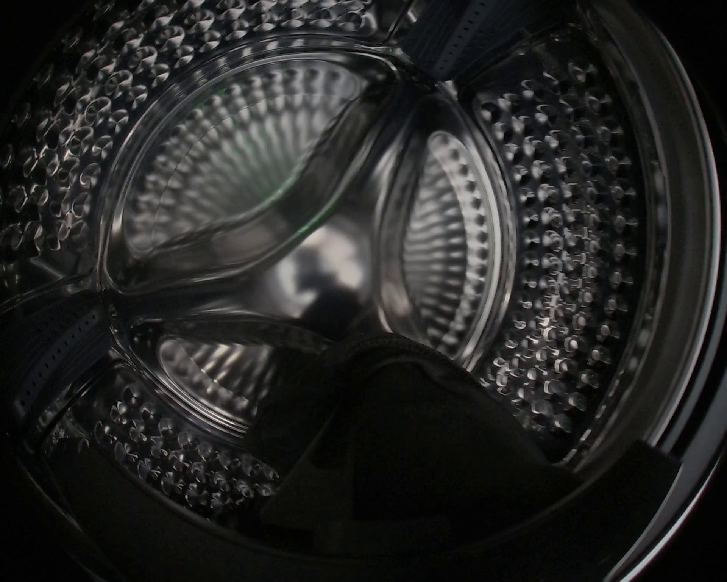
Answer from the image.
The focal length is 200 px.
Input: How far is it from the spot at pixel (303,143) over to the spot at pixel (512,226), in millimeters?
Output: Close to 270 mm.
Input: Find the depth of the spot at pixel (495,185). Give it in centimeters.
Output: Roughly 21.4 cm from the viewpoint.
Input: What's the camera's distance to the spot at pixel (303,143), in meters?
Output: Approximately 0.141 m.
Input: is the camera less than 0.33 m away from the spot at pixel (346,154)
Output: yes
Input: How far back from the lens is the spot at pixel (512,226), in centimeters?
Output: Looks like 22.0 cm.
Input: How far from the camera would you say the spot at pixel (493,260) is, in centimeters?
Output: It's roughly 24.8 cm from the lens.
